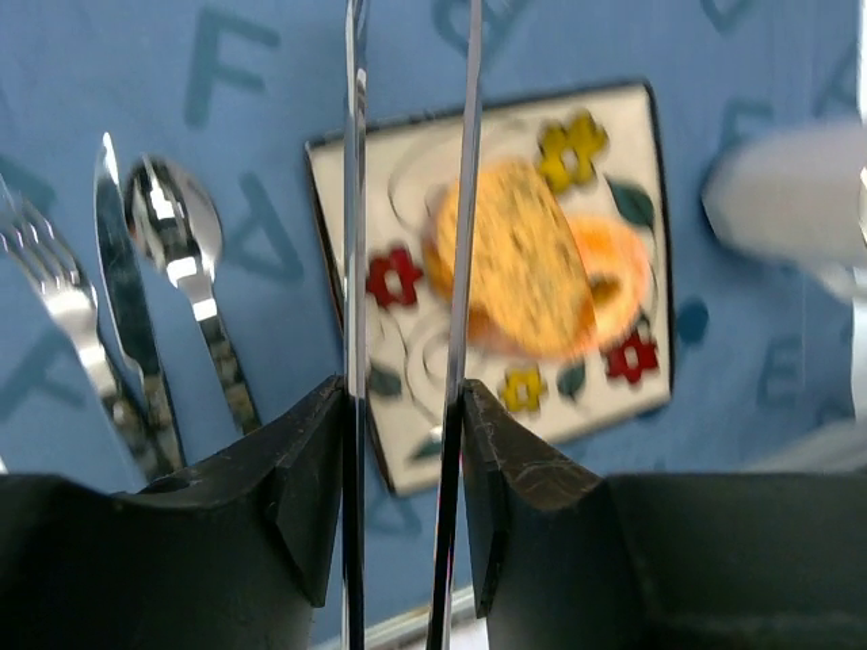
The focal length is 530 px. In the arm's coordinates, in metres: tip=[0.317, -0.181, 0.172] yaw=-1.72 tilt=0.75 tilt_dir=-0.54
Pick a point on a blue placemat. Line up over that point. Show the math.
Blue placemat: at (221, 87)
Where the gripper would land: (320, 306)
Gap right in the image ≈ -0.045 m
Gap up in the image ≈ 0.113 m
Image right, in the arm's axes = (cos(yaw), sin(yaw)) = (cos(-1.72), sin(-1.72)) = (-0.149, -0.989)
Image up, in the arm's axes = (-sin(yaw), cos(yaw)) = (0.989, -0.149)
Move = gap right × image right + gap up × image up = -0.045 × (-0.149, -0.989) + 0.113 × (0.989, -0.149) = (0.118, 0.028) m
Target = tip + move = (0.317, -0.181) + (0.118, 0.028) = (0.435, -0.153) m
Length of the move = √(0.118² + 0.028²) = 0.121 m
Already lined up (within 0.02 m)? 0.121 ≥ 0.02, so no
